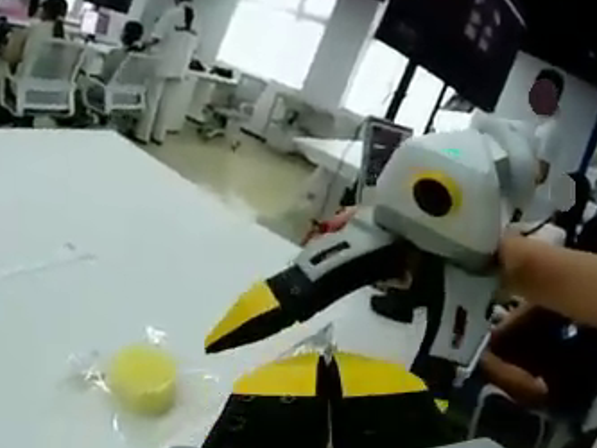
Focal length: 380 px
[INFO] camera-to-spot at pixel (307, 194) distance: 3.849 m.
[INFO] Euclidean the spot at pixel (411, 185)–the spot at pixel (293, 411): 0.140 m.
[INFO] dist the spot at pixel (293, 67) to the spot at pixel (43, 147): 4.830 m.
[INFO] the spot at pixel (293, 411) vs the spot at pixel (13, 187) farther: The spot at pixel (13, 187).
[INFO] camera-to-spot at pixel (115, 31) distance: 3.207 m.
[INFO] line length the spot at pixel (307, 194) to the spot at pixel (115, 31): 2.656 m.
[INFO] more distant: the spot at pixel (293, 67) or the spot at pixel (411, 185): The spot at pixel (293, 67).
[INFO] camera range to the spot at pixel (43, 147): 0.833 m.
